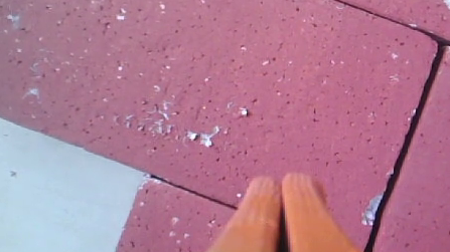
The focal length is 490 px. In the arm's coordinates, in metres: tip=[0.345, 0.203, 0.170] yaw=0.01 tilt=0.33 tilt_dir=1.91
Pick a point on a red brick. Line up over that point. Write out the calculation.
Red brick: pixel (105, 66)
Going straight down, the gripper lands at: (310, 132)
Offset right in the picture ≈ -0.109 m
Offset up in the picture ≈ 0.032 m
Picture right, in the arm's axes = (cos(yaw), sin(yaw)) = (cos(0.01), sin(0.01)) = (1.000, 0.010)
Picture up, in the arm's axes = (-sin(yaw), cos(yaw)) = (-0.010, 1.000)
Move = offset right × picture right + offset up × picture up = -0.109 × (1.000, 0.010) + 0.032 × (-0.010, 1.000) = (-0.109, 0.031) m
Target = tip + move = (0.345, 0.203) + (-0.109, 0.031) = (0.236, 0.234) m
Distance to move = √((-0.109)² + 0.031²) = 0.113 m
Lined up before the move (within 0.02 m)? 0.113 ≥ 0.02, so no
